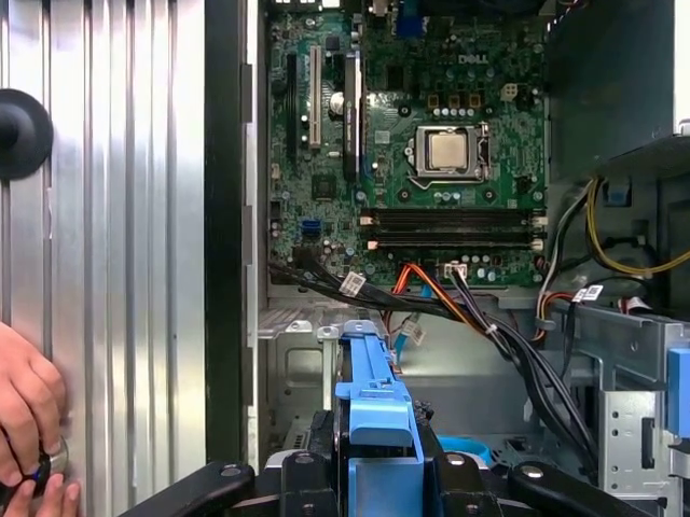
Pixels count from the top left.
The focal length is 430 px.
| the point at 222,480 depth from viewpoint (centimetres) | 10 |
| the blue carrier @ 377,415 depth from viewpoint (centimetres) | 12 |
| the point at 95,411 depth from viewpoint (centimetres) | 40 |
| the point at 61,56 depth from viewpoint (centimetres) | 40 |
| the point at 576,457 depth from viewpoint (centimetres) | 27 |
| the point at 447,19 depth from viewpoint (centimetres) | 37 |
